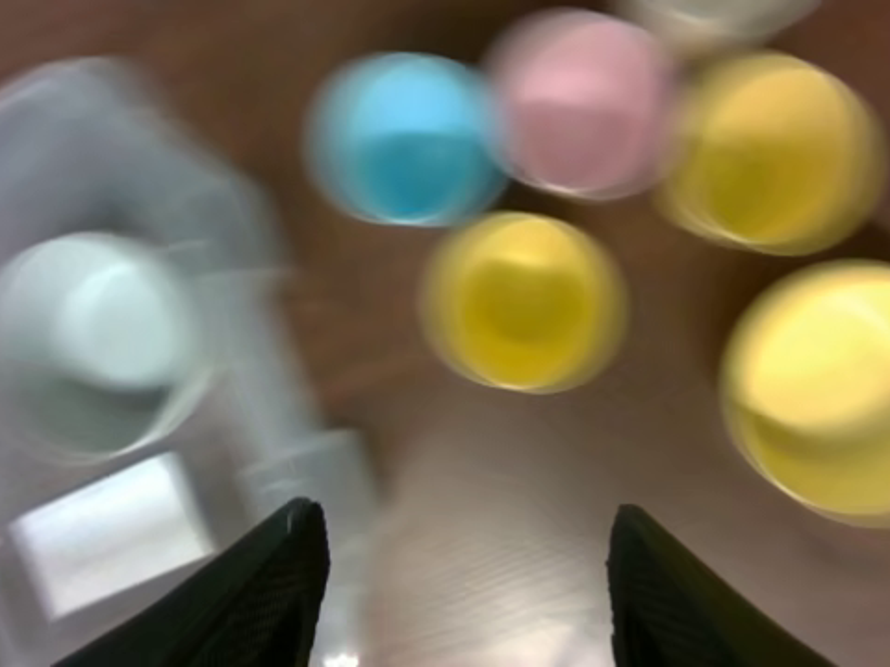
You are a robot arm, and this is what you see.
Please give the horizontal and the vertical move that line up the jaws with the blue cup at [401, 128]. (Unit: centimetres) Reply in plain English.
It needs 3.0 centimetres to the left and 4.0 centimetres up.
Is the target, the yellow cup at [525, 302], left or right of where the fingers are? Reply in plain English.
Should be right.
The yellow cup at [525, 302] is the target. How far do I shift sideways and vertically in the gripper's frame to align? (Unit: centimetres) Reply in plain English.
The in-plane displacement from the gripper axis to the yellow cup at [525, 302] amounts to 2.9 centimetres to the right and 3.3 centimetres down.
